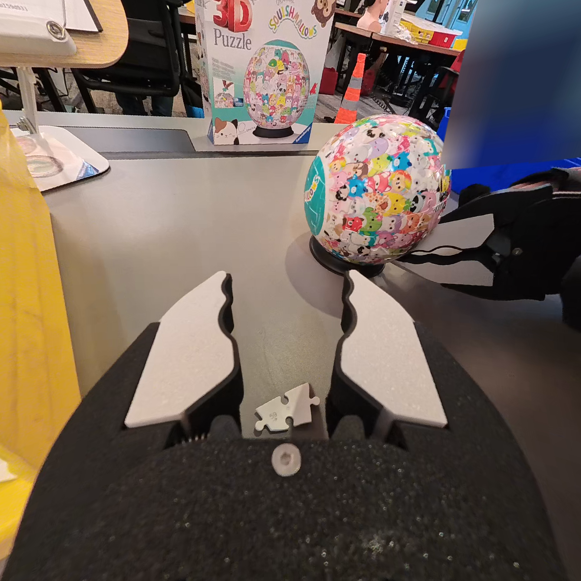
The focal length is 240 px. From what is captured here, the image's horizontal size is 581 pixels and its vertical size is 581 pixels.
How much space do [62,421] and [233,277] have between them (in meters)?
0.153

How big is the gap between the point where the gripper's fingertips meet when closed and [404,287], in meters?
0.173

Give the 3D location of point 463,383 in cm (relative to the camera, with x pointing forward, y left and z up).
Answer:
(6.8, -4.8, -2.6)

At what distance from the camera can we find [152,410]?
0.062 m

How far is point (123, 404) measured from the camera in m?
0.063

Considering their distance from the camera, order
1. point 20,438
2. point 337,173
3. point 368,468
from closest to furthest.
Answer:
point 368,468 < point 20,438 < point 337,173

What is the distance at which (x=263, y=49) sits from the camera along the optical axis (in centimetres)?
35.4

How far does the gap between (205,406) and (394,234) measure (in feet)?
0.596

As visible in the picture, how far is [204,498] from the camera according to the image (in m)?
0.044

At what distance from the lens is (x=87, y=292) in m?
0.200

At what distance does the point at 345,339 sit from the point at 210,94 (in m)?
0.442

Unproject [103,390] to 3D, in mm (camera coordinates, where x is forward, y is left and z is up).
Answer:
(66, 51, -27)

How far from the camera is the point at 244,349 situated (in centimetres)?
18.9

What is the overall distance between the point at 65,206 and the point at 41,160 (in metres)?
0.089

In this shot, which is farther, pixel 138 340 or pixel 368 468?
pixel 138 340

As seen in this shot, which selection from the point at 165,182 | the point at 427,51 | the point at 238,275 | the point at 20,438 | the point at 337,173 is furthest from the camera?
the point at 427,51

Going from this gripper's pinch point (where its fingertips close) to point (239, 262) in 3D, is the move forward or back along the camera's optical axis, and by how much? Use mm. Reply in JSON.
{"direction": "forward", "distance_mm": 106}

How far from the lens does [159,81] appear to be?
4.459ft

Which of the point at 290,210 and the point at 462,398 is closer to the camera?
the point at 462,398

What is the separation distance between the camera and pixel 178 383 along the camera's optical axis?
0.068m

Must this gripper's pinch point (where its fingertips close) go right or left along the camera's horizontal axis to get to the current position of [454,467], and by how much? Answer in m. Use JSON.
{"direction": "right", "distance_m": 0.036}

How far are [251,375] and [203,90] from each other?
45.3 centimetres

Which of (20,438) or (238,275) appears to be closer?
(20,438)

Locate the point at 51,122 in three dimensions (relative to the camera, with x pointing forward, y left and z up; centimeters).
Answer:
(37.8, 37.1, 26.0)

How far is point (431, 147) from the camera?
17.7 cm

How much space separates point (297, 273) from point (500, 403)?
201 mm

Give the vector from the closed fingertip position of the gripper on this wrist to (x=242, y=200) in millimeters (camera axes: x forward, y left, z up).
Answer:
(180, 62, 110)
